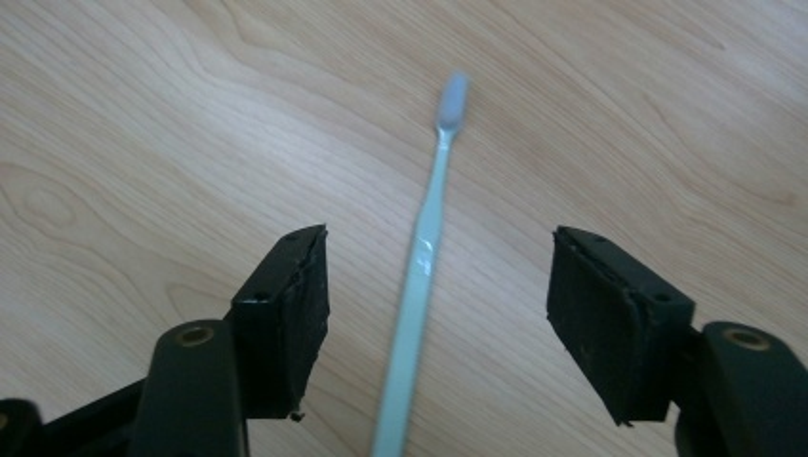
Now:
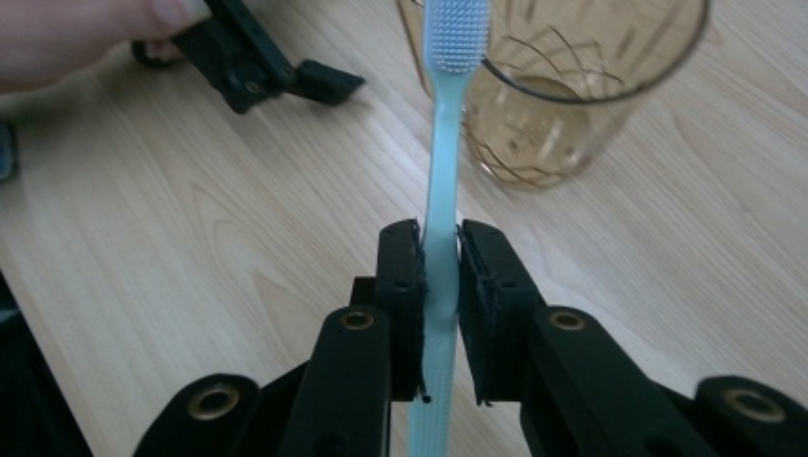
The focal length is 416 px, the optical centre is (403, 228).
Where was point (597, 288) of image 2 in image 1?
[291, 42]
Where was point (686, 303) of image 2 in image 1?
[373, 40]
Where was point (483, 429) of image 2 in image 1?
[197, 192]
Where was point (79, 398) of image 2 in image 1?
out of view
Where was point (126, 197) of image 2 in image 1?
out of view
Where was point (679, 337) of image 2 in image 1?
[370, 70]
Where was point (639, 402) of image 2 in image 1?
on the gripper
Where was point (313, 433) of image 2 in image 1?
on the gripper
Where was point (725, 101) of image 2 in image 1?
out of view
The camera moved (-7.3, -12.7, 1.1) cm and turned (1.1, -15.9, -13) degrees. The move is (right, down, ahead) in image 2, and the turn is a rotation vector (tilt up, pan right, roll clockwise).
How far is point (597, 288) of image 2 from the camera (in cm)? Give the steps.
Same point in image 1: (291, 42)
Lens distortion: small
With the camera's turn undone = (291, 42) rotated by (-1.1, 15.9, 13) degrees = (451, 48)
Shift in y = 48 - 288 = -240 px
Pixels from centre = 48 - 228 = -180 px
Depth = (focal length × move down - pixels from centre × move ahead) / shift = (416 × (-12.7) - (-180) × 1.1) / (-240) = (-5283.2 - (-198)) / (-240) = -5085.2 / (-240) = 21.2 cm
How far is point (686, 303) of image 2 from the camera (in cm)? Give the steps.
Same point in image 1: (373, 40)
Lens distortion: small
With the camera's turn undone = (373, 40) rotated by (-1.1, 15.9, 13) degrees = (532, 55)
Shift in y = 55 - 303 = -248 px
Pixels from centre = 55 - 228 = -173 px
Depth = (focal length × move down - pixels from centre × move ahead) / shift = (416 × (-12.7) - (-173) × 1.1) / (-248) = (-5283.2 - (-190.3)) / (-248) = -5092.9 / (-248) = 20.5 cm
